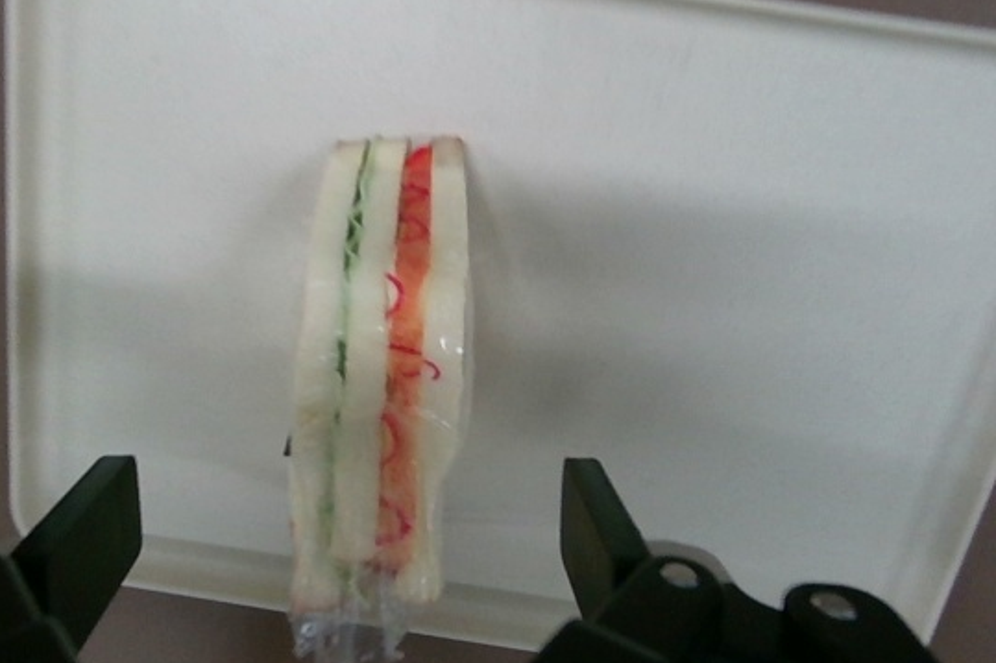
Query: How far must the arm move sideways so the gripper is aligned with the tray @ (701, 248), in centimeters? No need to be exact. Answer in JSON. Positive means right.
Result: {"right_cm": 12}
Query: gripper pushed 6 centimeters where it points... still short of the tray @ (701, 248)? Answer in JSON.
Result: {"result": true}
